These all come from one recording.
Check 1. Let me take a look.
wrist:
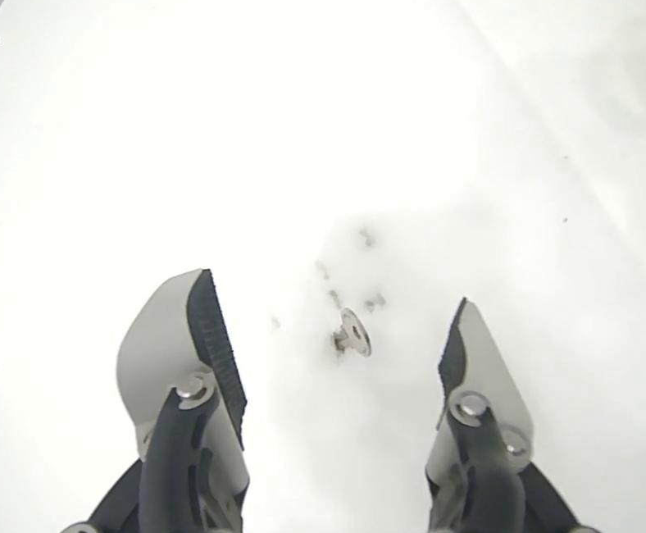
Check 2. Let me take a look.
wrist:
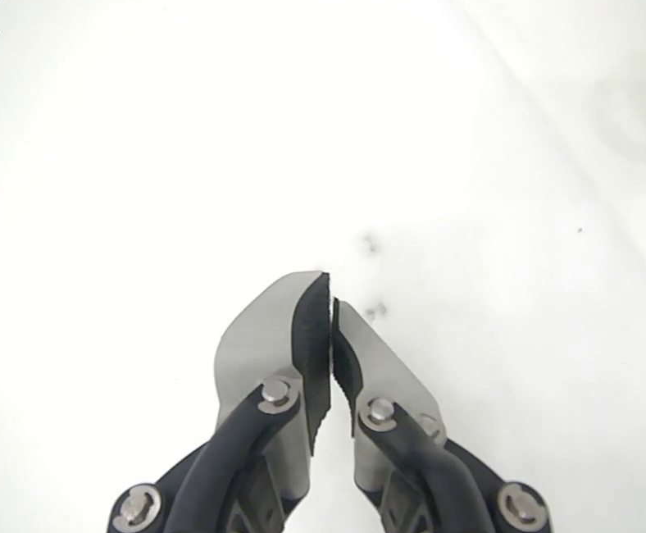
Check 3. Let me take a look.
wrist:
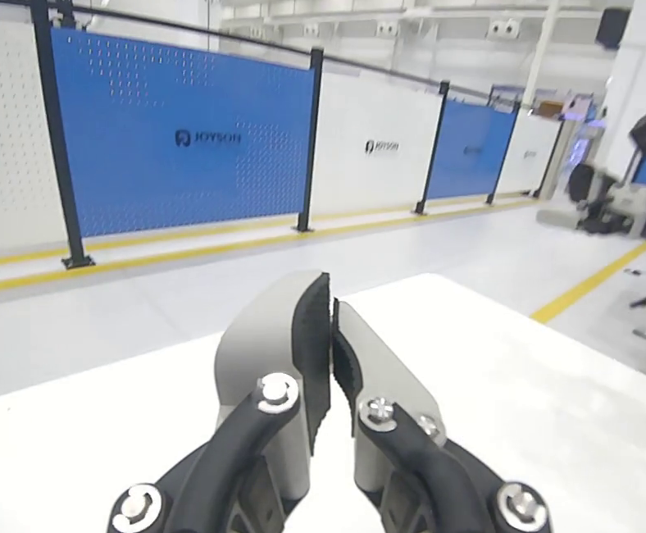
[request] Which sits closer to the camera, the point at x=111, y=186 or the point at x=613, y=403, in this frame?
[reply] point at x=613, y=403
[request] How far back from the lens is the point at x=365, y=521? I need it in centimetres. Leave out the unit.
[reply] 31.7
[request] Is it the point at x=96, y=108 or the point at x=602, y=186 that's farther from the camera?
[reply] point at x=96, y=108
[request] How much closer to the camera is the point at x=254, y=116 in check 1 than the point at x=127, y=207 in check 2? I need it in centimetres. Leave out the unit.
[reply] 3.0
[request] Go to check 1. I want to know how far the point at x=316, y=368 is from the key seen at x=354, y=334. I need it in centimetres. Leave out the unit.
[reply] 2.3
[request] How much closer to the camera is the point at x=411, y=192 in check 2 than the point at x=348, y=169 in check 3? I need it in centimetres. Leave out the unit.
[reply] 292.4
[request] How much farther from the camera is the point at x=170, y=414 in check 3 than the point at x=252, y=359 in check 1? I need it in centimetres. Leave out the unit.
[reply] 23.4
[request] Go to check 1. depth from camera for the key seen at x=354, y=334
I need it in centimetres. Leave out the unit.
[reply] 16.2
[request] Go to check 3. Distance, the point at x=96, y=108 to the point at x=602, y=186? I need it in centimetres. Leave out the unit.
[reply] 207.8
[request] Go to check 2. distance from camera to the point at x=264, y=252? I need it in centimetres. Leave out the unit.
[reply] 18.8
